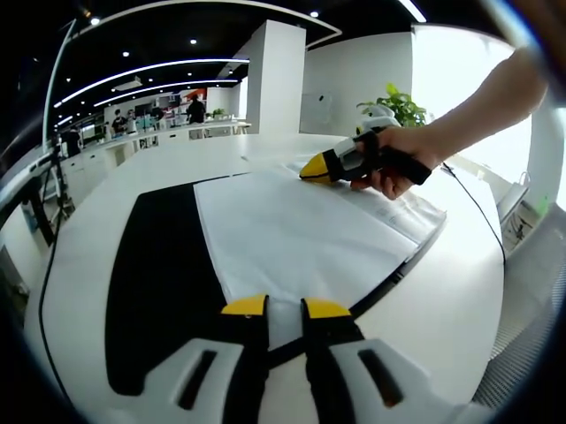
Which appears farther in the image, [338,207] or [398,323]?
[338,207]

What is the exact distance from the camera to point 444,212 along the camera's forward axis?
244 mm

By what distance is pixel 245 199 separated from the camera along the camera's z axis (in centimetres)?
25.5

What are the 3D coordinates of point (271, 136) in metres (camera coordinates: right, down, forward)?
(-0.071, -0.400, 0.927)

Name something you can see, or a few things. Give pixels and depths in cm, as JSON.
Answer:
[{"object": "potted plant", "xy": [402, 101], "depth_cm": 65.2}]

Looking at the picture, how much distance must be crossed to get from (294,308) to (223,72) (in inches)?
290.62

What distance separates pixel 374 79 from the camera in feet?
6.85

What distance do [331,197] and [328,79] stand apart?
366.6 centimetres

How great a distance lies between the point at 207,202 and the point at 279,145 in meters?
0.51

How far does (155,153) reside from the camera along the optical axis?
0.60 m

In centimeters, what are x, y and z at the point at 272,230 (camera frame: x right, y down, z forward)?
(-1.3, 2.0, 19.4)

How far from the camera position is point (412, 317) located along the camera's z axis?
0.10m

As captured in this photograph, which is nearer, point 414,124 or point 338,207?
point 338,207

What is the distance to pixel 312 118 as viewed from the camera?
327.6 centimetres

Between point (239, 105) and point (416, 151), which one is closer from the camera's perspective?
point (416, 151)

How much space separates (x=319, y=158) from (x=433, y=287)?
23.3 cm

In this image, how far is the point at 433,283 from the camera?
0.429 ft

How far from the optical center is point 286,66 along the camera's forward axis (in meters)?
2.28
